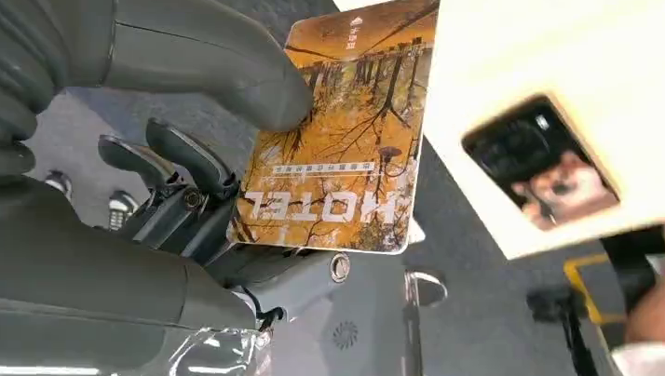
The actual distance between the spot at pixel <656, 255> and the spot at pixel <326, 366> is close to 87.5 cm.
The actual distance between the spot at pixel <617, 255> and the spot at pixel <73, 191> is close to 191.0 cm.
The range from the camera to the spot at pixel <617, 255> is 77.8 cm.
The z-distance from the camera to the spot at pixel <73, 191> is 170.1 cm.
From the lens, the spot at pixel <326, 366> is about 122.8 cm away.
From where the picture was taken, the spot at pixel <656, 255> is about 73.6 cm away.
